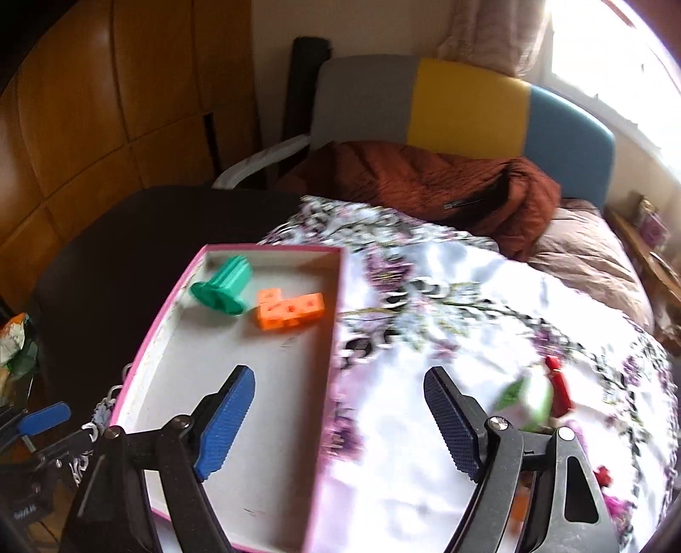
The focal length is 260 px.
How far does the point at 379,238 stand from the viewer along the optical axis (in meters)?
0.359

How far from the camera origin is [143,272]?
1.074 ft

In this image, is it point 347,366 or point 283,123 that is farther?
point 283,123

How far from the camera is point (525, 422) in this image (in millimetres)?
147

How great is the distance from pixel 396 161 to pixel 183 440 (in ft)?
2.409

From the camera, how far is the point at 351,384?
0.215m

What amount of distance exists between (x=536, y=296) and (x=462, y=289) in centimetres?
12.5

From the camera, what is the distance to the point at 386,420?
7.61 inches

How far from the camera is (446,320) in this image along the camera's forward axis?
0.263 metres

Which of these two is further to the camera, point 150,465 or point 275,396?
point 275,396

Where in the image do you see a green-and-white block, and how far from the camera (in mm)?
(525, 402), 153 mm

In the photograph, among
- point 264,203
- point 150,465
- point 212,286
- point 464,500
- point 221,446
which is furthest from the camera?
point 264,203

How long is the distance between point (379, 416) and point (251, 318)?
158mm

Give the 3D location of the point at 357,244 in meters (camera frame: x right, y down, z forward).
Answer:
(0.025, -0.072, 0.349)

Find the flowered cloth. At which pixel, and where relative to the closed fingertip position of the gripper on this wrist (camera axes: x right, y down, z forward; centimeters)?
[447, 306], offset (12.0, -2.7, 14.7)

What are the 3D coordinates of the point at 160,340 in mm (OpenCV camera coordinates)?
(-188, 45, 226)

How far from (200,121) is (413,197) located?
39.42 inches

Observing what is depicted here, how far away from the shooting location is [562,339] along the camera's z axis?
9.50 inches

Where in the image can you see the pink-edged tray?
[331, 303]

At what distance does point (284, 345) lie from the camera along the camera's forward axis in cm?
24.0
